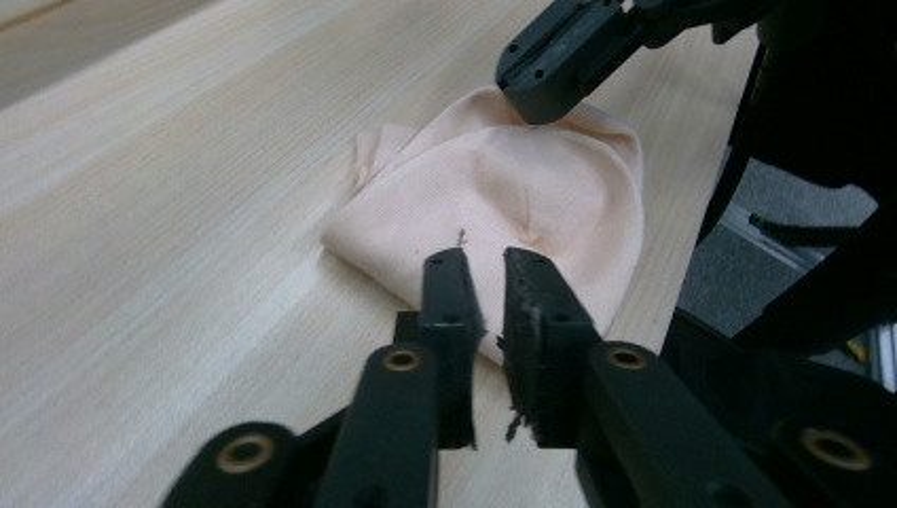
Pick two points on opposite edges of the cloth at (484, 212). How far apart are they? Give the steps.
True size ≈ 10.4 cm
Opposite edges: (355, 167), (635, 265)
Apparent size = √((635 - 355)² + (265 - 167)²) = 297 px
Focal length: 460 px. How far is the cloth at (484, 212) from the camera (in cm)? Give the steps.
Distance from the camera = focal length · true size / apparent size = 460 · 10.4 / 297 = 16.1 cm
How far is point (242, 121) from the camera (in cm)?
16.8
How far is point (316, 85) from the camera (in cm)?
18.7
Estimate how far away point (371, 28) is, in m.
0.214
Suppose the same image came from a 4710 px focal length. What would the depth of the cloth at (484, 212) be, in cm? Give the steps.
Distance from the camera = focal length · true size / apparent size = 4710 · 10.4 / 297 = 164.9 cm
